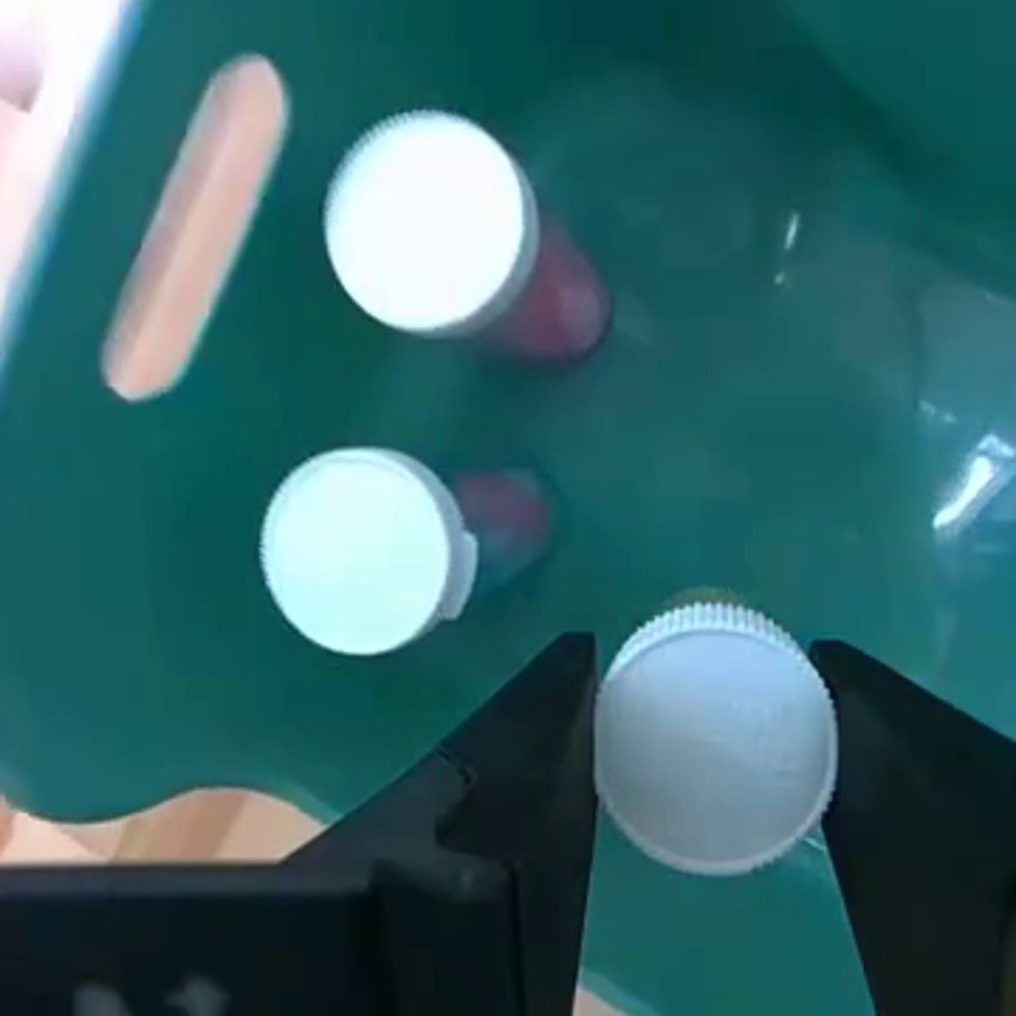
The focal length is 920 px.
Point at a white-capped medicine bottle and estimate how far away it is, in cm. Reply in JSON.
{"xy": [715, 740], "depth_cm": 9.7}
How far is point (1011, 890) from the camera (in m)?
0.061
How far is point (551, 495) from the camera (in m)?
0.175
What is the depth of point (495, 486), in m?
0.160
